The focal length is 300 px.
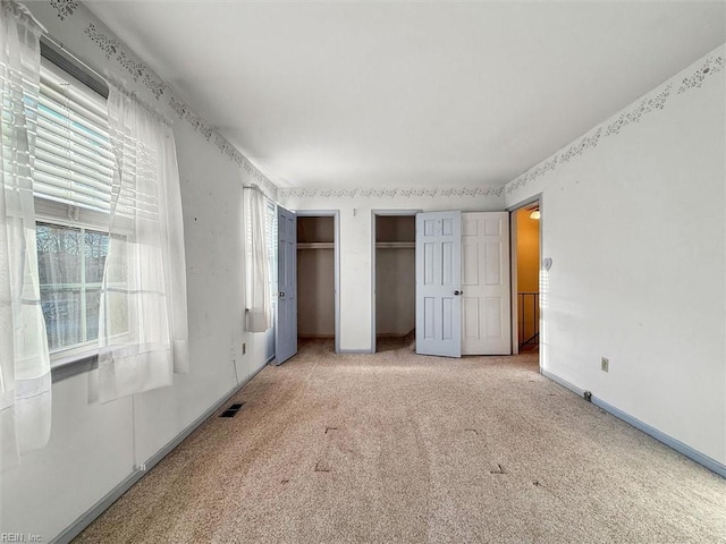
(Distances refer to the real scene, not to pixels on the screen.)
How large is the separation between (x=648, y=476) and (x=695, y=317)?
103 cm

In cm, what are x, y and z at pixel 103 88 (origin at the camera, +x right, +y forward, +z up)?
(-134, 157, 95)

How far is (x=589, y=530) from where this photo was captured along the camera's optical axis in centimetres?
143

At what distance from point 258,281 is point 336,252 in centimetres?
151

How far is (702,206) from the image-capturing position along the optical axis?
190 centimetres

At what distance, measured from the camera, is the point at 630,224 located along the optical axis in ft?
7.91

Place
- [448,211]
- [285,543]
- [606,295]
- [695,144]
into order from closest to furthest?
[285,543]
[695,144]
[606,295]
[448,211]

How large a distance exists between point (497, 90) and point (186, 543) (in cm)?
322

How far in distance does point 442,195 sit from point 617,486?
379cm

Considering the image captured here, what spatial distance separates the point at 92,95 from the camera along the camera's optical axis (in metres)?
1.53

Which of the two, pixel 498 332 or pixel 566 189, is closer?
pixel 566 189

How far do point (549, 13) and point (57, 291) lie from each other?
2737mm

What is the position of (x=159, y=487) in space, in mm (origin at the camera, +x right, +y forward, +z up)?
(-1158, 1718, -1229)

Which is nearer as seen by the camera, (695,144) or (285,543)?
(285,543)

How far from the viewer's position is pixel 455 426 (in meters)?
2.38

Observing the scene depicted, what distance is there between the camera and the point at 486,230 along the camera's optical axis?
4445mm

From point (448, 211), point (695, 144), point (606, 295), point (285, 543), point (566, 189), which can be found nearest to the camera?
point (285, 543)

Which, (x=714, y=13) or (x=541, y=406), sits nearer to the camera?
(x=714, y=13)

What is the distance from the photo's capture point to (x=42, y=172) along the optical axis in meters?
1.30

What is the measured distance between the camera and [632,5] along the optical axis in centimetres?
151

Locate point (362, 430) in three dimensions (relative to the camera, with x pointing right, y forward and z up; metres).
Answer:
(0.00, 2.32, -1.21)

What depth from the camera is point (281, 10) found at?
59.7 inches

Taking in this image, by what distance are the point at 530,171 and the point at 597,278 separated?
1750mm
